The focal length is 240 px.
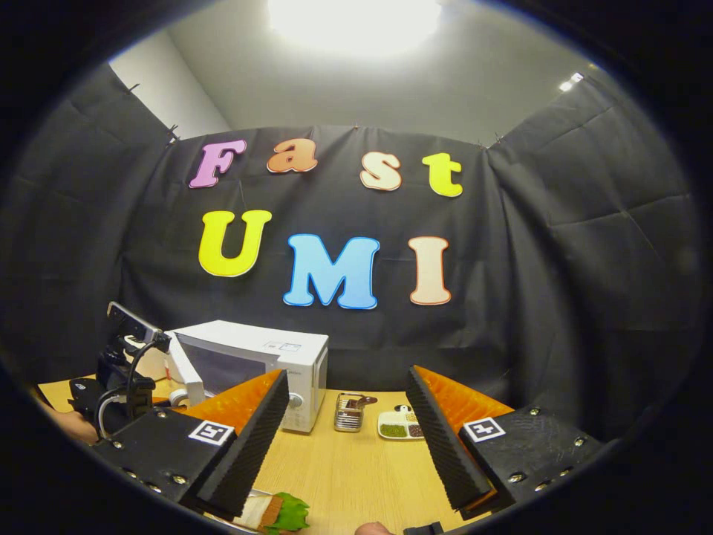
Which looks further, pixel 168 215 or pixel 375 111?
pixel 375 111

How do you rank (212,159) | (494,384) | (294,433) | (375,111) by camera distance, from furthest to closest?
(375,111) → (212,159) → (494,384) → (294,433)

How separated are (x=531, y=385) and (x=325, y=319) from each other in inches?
32.55

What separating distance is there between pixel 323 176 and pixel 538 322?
1.084 m

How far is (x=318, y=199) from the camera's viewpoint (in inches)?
36.58

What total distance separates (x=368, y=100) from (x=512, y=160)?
1.752 metres

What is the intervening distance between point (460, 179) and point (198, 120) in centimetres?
246.7

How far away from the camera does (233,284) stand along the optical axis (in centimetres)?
83.3

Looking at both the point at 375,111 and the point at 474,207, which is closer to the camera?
the point at 474,207

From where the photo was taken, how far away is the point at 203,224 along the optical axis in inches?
34.16

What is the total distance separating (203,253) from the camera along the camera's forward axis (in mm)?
841

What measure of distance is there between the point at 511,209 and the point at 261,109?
262.0cm

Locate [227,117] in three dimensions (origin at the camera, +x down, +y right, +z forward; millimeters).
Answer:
(-2005, -1465, 1945)

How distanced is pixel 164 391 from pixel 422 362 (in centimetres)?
87.3

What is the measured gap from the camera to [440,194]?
960 millimetres

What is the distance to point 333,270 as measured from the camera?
0.872 m

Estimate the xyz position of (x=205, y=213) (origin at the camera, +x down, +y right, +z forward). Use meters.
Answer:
(-0.275, -0.662, 0.877)

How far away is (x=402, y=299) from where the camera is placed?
859 millimetres

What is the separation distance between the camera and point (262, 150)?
0.973 meters

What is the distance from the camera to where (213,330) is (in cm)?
56.7

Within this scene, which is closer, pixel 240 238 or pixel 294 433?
pixel 294 433

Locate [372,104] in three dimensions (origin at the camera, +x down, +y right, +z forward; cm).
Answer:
(-187.2, 18.2, 188.5)

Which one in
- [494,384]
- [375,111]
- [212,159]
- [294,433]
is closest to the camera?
[294,433]
